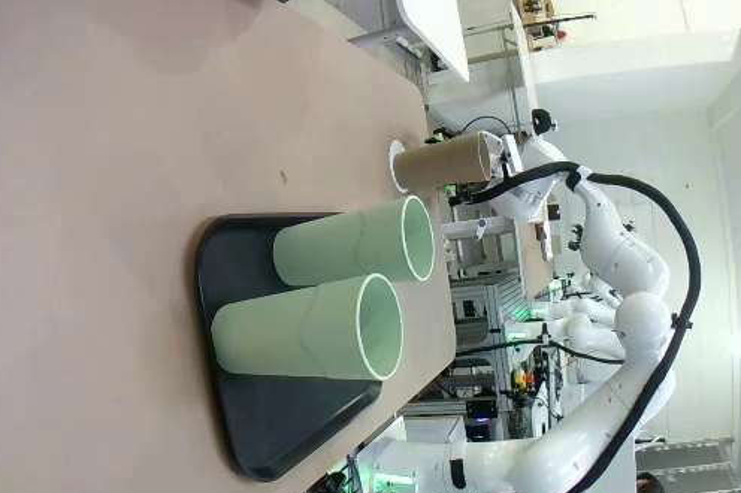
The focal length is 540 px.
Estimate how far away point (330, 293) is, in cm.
42.8
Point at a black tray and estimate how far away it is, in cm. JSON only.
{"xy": [280, 419], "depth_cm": 56.7}
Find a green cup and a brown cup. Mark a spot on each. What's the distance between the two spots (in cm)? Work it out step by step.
Green cup: pixel (386, 239), depth ≈ 51.8 cm
Brown cup: pixel (459, 160), depth ≈ 92.1 cm
Offset in the image plane ≈ 22.3 cm
Depth offset = 92.1 - 51.8 = 40.3 cm
Straight-line distance = √(offset in the image plane² + depth offset²) = √(22.3² + 40.3²) = 46.1 cm
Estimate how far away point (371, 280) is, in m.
0.451
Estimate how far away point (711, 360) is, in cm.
459.5
